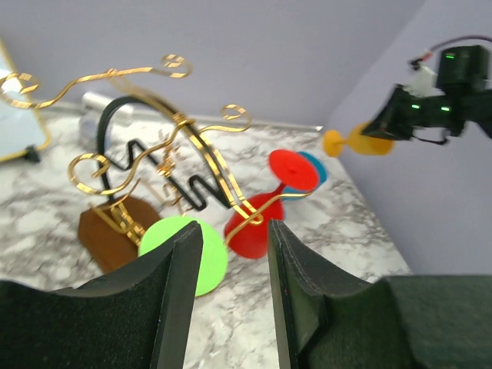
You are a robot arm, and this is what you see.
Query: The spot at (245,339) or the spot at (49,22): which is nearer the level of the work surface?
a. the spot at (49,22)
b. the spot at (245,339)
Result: b
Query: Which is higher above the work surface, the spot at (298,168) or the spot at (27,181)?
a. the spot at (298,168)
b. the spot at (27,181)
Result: a
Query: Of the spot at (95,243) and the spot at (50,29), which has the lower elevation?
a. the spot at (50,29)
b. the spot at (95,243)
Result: b
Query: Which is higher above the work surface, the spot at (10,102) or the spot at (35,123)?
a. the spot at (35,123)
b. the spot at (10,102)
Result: b
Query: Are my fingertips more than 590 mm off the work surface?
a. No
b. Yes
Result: a
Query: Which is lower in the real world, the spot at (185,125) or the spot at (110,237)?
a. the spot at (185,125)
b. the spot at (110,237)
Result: b
